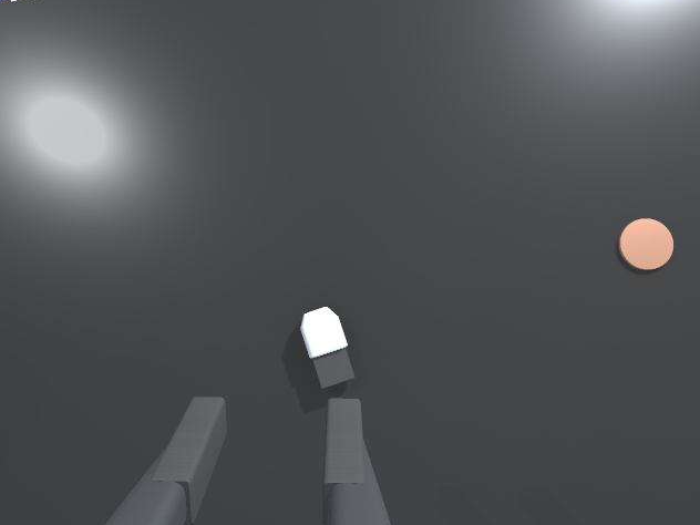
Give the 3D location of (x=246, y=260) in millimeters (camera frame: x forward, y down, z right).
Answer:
(272, -1, -51)

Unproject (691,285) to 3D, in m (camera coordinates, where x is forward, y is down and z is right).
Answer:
(0.261, 0.011, 0.159)

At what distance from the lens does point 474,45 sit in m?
0.279

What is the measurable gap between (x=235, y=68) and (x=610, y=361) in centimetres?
23.2

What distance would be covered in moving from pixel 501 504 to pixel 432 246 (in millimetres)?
123

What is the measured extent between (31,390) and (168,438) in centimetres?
7.3

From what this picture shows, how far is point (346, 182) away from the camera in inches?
10.78

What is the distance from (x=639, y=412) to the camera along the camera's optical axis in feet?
0.840

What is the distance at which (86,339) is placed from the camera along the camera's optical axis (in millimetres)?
271

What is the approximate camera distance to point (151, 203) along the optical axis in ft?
0.909

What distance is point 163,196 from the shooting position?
0.277m

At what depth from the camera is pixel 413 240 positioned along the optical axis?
0.883 feet

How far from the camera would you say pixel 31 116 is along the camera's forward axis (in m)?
0.285

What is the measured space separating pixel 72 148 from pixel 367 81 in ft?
0.508
